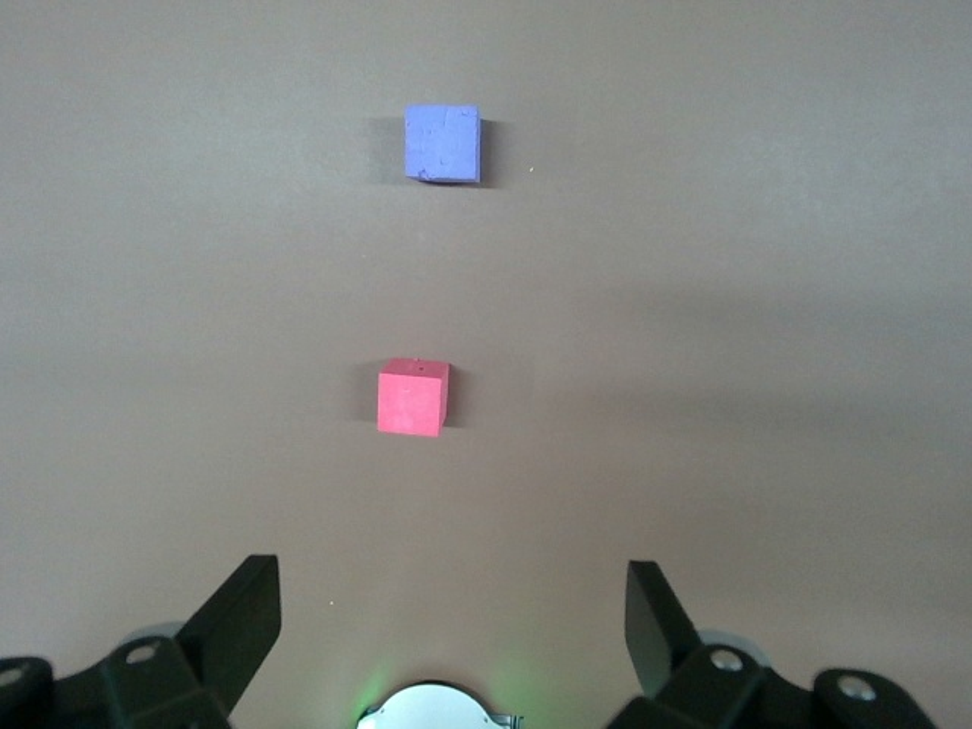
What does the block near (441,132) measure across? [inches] 2.5
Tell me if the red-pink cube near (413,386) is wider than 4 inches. no
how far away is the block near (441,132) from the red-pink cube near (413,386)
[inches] 9.0
